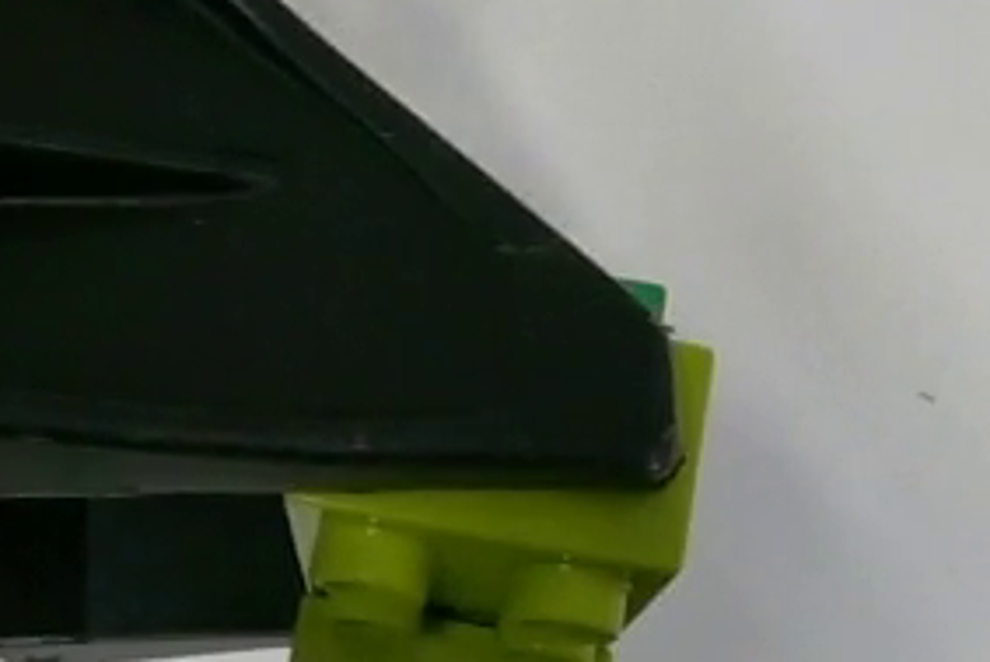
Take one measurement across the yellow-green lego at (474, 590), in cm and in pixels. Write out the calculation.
True span: about 2.7 cm
Edge pixels: (313, 564), (634, 616)
Span in pixels = sqrt((634 - 313)^2 + (616 - 564)^2) = 325 px
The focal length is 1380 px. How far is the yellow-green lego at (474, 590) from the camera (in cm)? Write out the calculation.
Depth = focal length * true span / span in pixels = 1380 * 2.7 / 325 = 11.5 cm
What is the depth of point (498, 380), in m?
0.101
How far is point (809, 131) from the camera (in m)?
0.331
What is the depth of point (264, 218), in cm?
10.4
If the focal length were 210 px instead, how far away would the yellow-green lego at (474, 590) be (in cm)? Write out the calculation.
Depth = focal length * true span / span in pixels = 210 * 2.7 / 325 = 1.7 cm
